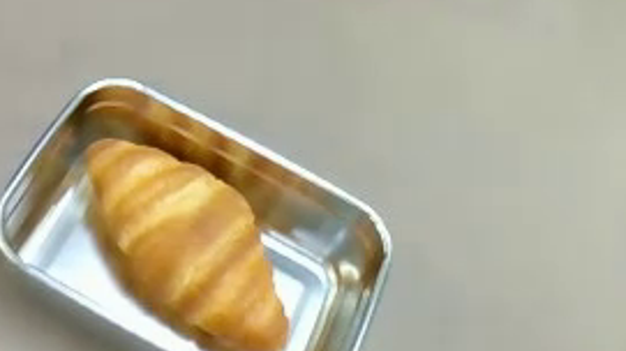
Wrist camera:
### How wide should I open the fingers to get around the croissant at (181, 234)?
72 mm

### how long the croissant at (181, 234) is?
109 mm

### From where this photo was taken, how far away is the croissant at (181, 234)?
417 mm

